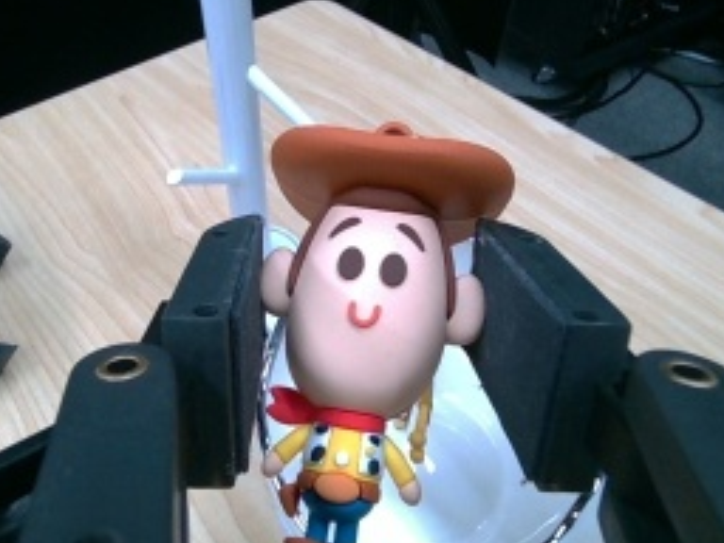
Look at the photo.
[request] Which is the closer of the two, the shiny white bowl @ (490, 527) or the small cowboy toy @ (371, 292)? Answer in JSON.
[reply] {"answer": "small cowboy toy"}
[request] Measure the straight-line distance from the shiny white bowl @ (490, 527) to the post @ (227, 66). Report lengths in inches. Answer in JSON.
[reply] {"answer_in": 8.5}
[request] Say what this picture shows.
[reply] The picture shows a cartoon cowboy toy between the black jaws of a gripper, above a light wooden table with a white pegged stand.
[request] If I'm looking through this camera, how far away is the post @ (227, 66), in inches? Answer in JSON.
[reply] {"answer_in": 9.8}
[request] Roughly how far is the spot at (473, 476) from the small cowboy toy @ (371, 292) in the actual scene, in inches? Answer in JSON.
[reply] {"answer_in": 7.8}
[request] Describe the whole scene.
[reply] A cowboy figurine with a brown hat, a red neckerchief and a yellow shirt sits between two black gripper jaws. Behind it are a white post with pegs and a shiny white dish-like surface on a light wooden table. Dark cables lie on the floor beyond the table.
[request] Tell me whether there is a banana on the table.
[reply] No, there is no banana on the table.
